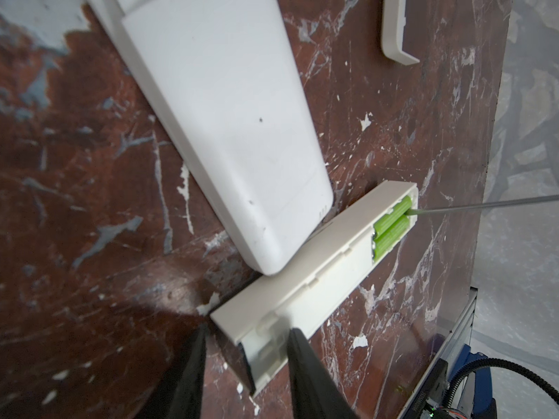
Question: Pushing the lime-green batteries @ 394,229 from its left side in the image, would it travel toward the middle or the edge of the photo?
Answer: The edge.

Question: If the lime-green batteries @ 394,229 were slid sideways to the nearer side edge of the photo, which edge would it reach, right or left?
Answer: Right.

